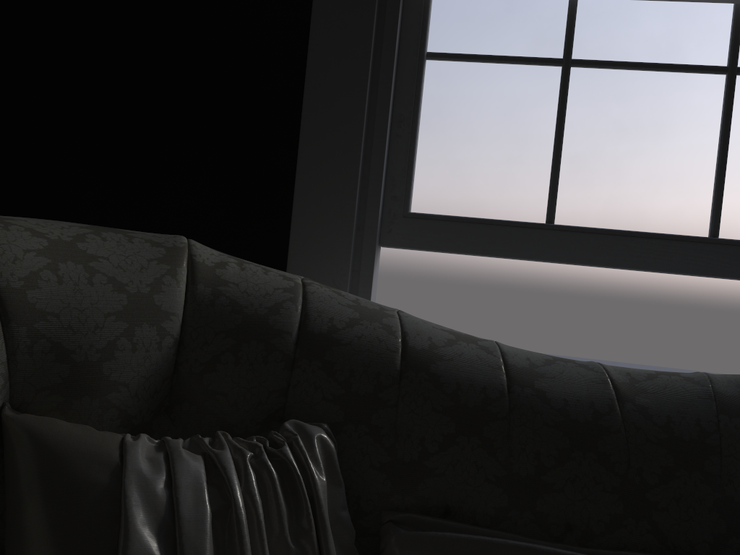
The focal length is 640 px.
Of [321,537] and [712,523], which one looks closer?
[321,537]

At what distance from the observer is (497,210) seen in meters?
1.80

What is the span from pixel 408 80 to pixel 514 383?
98 cm

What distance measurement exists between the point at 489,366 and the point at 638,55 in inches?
41.7

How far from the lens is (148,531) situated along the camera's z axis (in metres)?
0.84

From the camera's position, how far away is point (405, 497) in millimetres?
1129

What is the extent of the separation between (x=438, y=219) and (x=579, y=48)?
61cm

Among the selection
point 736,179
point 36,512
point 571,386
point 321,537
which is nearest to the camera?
point 36,512

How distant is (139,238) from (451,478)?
0.73 metres

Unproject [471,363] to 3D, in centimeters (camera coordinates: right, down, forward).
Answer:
(20, 14, 124)

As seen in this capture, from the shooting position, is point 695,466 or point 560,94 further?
point 560,94

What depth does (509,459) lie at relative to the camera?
1.15m

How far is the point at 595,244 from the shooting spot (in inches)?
68.4

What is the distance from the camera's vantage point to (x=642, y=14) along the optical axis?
1743mm

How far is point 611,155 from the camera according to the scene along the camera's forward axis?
1.75 metres

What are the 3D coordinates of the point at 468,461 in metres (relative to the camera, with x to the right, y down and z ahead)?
(0.18, 0.30, 1.14)

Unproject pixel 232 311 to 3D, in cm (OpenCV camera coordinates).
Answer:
(-26, 4, 119)

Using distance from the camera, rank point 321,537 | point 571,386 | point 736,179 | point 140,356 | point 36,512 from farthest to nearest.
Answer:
1. point 736,179
2. point 571,386
3. point 140,356
4. point 321,537
5. point 36,512

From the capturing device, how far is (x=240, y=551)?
0.87 meters

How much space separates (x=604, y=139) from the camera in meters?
1.76

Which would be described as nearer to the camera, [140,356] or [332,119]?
[140,356]

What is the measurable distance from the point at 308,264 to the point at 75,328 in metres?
0.82

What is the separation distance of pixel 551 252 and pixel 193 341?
1029mm
